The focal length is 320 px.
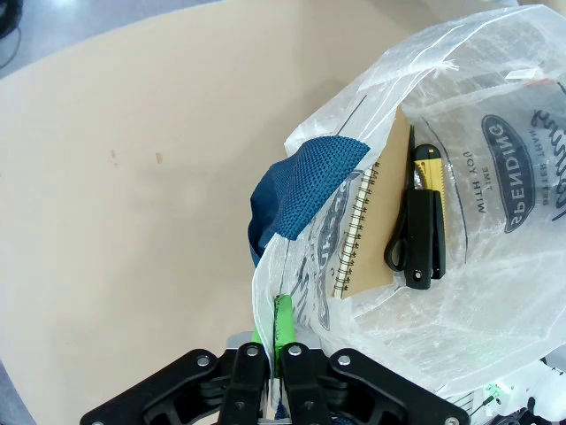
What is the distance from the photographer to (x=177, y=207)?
1.206 feet

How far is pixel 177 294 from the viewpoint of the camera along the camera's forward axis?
1.233ft

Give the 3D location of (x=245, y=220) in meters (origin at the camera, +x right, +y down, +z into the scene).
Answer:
(-0.053, -0.012, 0.382)

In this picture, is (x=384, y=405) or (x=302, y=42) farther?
(x=302, y=42)

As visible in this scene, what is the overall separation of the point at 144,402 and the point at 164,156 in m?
0.335

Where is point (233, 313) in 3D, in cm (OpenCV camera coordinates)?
(-7.0, 10.6, 38.9)

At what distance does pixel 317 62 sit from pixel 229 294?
1.042 feet

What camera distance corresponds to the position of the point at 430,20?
0.392 m

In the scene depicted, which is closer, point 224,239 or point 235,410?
point 235,410

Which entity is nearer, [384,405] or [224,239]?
[384,405]

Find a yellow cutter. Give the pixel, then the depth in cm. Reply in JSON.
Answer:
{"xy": [431, 166], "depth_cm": 25.2}

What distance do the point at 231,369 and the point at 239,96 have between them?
344 millimetres

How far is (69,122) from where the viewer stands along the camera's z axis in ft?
1.094

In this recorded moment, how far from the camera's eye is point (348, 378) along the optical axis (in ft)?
0.301

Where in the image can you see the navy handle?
(306, 181)

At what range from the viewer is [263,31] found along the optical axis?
0.362 meters

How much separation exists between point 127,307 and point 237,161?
0.763 feet

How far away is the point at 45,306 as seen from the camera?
0.344m

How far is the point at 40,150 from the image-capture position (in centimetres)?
32.9

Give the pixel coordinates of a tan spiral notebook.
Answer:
(377, 213)
